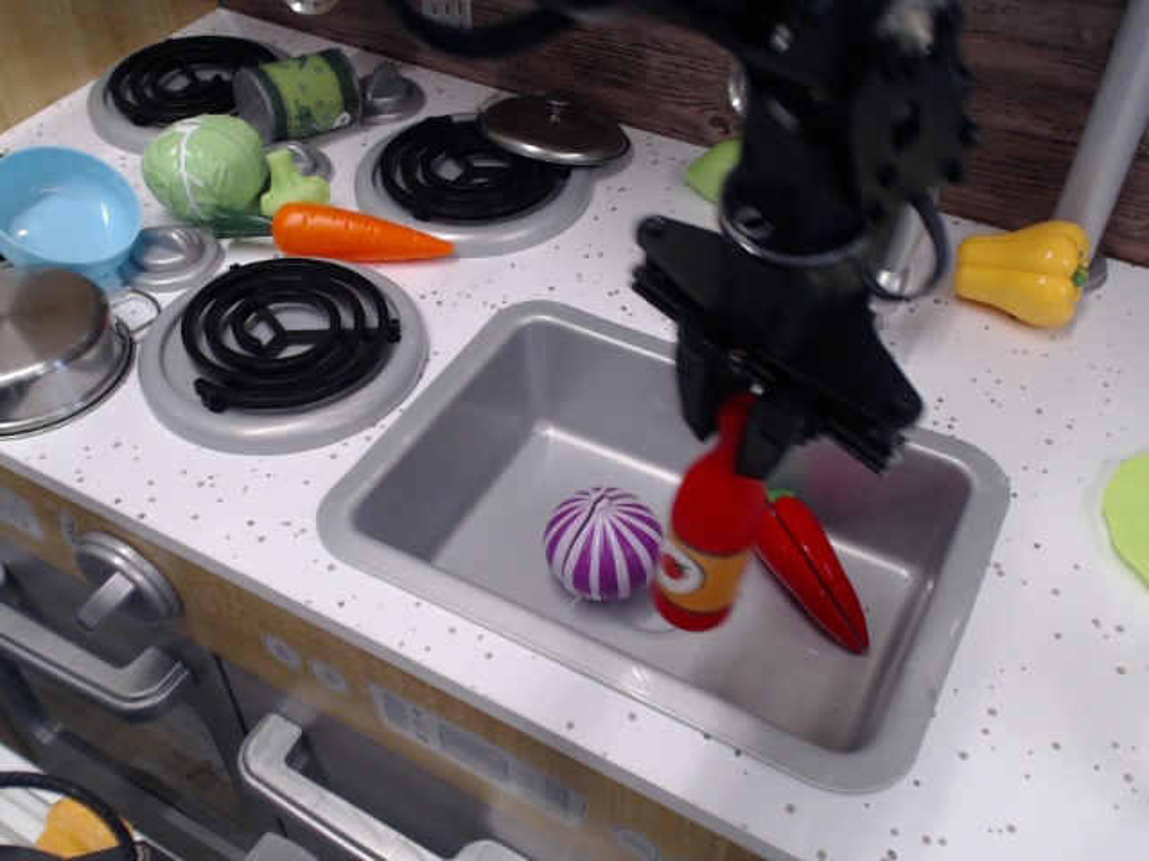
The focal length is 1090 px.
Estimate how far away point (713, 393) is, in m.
0.362
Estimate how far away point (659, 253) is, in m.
0.329
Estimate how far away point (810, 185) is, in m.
0.252
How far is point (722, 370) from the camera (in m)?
0.354
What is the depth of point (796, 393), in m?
0.319
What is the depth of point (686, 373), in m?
0.347
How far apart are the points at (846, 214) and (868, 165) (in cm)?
2.9
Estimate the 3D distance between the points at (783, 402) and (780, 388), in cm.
0.7
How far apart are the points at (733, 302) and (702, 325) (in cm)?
2.5
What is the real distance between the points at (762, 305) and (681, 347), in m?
0.044
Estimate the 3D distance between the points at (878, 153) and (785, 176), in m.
0.026
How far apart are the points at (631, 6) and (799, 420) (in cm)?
17.2
